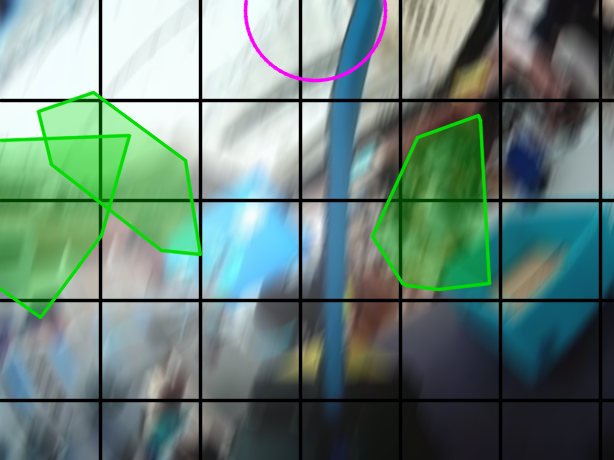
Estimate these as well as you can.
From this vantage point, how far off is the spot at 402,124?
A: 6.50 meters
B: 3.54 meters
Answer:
A
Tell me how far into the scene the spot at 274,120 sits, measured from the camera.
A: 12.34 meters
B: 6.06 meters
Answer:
B
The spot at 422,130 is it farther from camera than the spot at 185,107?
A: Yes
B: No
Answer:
A
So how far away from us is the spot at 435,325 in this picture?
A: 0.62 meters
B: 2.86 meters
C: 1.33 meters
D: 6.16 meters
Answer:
A
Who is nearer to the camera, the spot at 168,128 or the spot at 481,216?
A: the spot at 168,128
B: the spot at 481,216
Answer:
B
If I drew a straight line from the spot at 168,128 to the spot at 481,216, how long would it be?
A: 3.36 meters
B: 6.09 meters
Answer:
B
